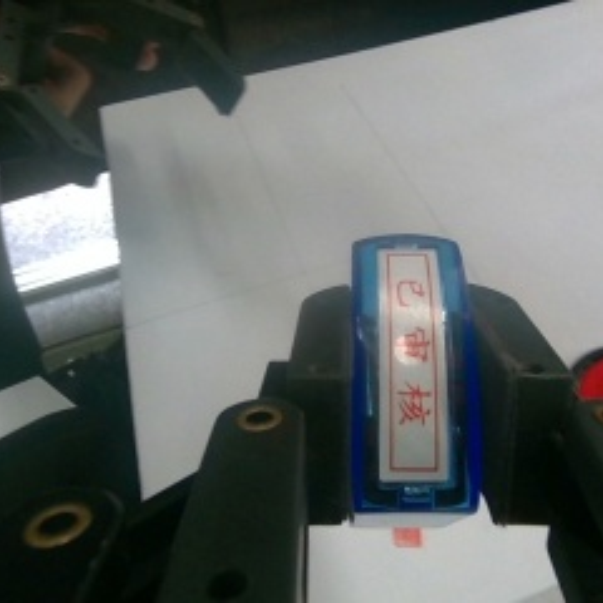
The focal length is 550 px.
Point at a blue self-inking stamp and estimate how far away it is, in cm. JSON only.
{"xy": [418, 443], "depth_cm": 8.6}
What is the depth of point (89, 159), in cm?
24.1
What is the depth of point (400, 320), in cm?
9.2
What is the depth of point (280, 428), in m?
0.07
